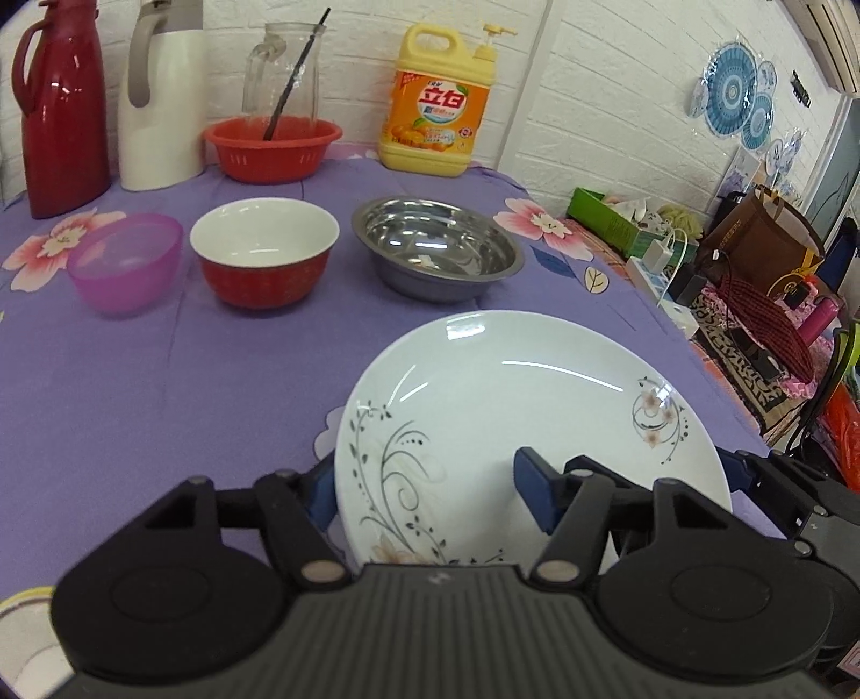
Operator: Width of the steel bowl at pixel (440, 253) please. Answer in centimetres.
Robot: 12.6 cm
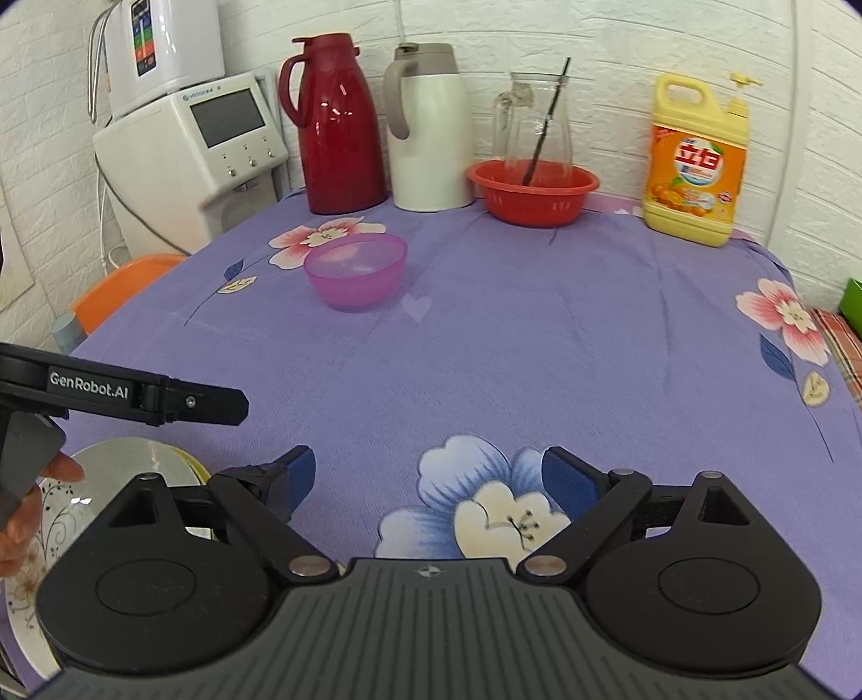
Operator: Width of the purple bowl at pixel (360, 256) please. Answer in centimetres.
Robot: 9.4 cm
